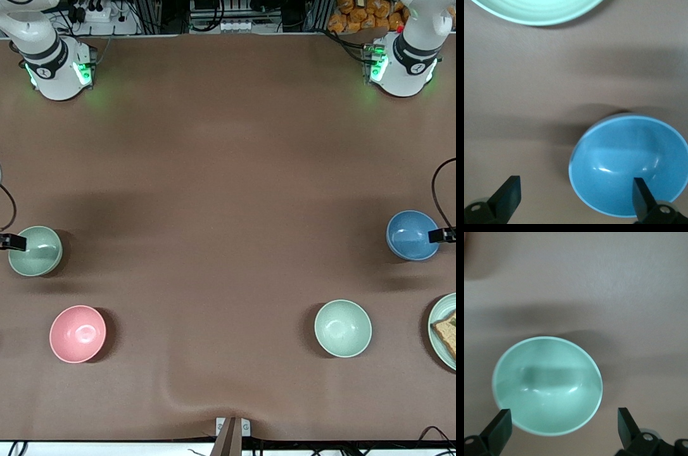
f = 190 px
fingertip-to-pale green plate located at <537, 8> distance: 7 inches
